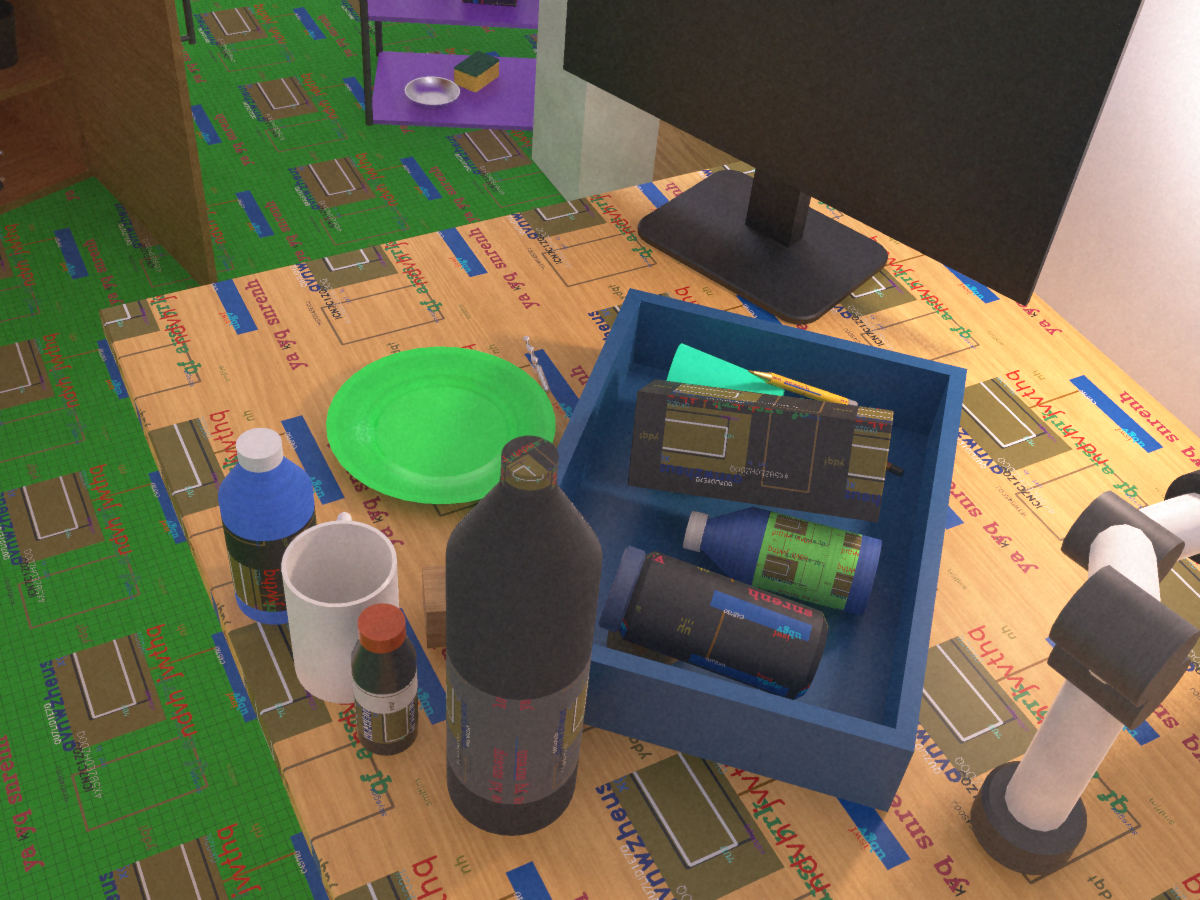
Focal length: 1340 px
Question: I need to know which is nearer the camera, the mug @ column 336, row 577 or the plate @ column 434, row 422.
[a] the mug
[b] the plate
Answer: [a] the mug

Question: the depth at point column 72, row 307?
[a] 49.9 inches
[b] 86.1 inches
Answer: [b] 86.1 inches

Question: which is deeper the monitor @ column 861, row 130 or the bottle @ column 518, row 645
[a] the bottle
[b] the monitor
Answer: [b] the monitor

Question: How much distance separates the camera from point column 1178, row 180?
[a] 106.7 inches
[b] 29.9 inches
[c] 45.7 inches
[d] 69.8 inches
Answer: [c] 45.7 inches

